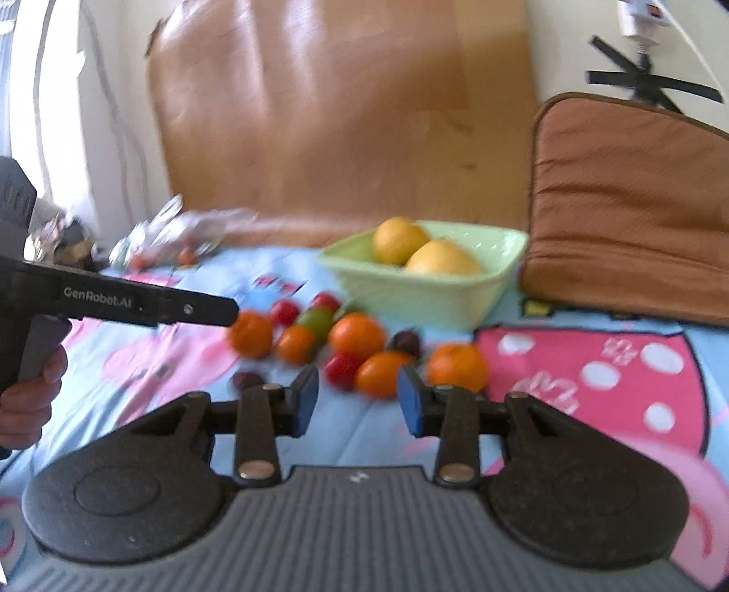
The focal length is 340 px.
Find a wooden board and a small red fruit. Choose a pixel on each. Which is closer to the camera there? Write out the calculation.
Wooden board: pixel (332, 118), depth ≈ 45.3 cm
Small red fruit: pixel (340, 369), depth ≈ 21.3 cm
Comparison: 21.3 < 45.3
Closer: small red fruit
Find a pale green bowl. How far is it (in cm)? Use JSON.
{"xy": [454, 303], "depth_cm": 24.1}
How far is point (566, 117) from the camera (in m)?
0.316
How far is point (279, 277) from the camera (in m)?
0.421
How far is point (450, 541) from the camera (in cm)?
3.9
